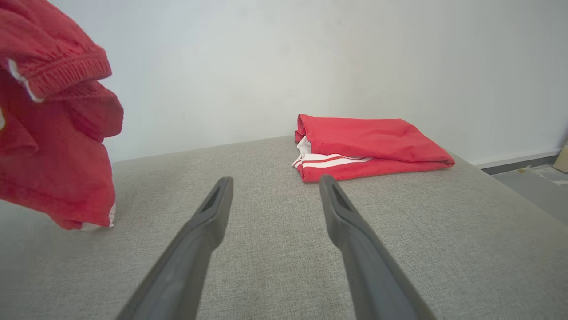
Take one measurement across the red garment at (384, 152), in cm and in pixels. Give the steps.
Physical size: about 21.9 cm
Endpoints: (298, 148), (449, 155)
Size in the image = sqrt((449 - 298)^2 + (155 - 148)^2) = 151 px
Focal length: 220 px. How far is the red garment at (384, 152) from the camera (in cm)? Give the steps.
Distance = focal length * physical size / size in the image = 220 * 21.9 / 151 = 31.9 cm
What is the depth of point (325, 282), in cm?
17.6
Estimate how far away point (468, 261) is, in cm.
17.9
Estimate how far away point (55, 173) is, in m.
0.19
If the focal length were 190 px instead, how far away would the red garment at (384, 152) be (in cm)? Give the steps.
Distance = focal length * physical size / size in the image = 190 * 21.9 / 151 = 27.6 cm
